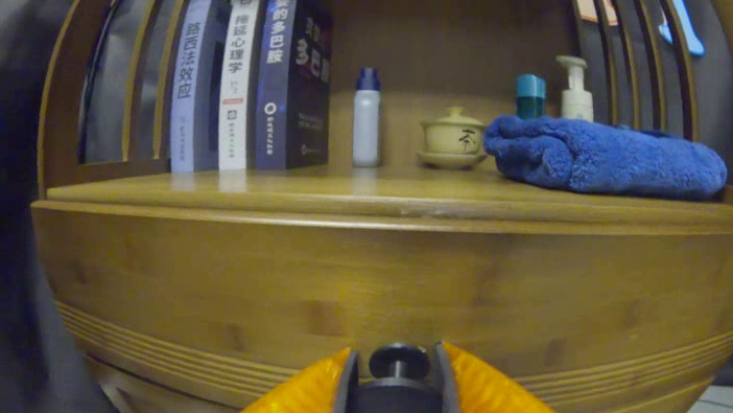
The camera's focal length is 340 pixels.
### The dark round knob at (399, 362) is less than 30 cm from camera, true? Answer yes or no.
yes

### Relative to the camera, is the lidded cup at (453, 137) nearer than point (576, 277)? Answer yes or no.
no

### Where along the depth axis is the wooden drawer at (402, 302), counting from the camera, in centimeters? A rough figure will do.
14

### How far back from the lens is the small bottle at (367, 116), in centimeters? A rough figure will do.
39

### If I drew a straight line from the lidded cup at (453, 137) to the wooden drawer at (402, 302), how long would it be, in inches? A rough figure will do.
11

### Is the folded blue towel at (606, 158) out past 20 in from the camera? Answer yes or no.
no

